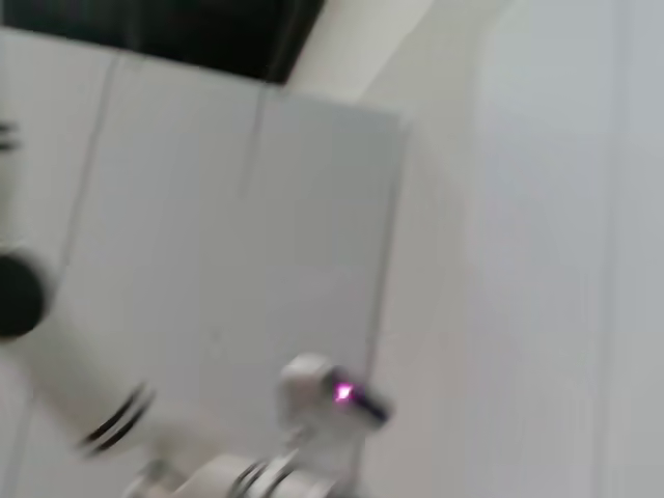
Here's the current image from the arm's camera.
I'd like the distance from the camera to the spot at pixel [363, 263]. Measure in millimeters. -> 1492 mm
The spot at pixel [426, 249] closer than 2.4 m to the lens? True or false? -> true
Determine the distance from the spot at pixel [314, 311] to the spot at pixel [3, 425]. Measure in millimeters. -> 671 mm
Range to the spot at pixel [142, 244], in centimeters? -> 140.5 cm
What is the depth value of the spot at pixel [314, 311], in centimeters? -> 144.7 cm
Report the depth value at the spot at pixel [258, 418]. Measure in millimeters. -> 1369 mm
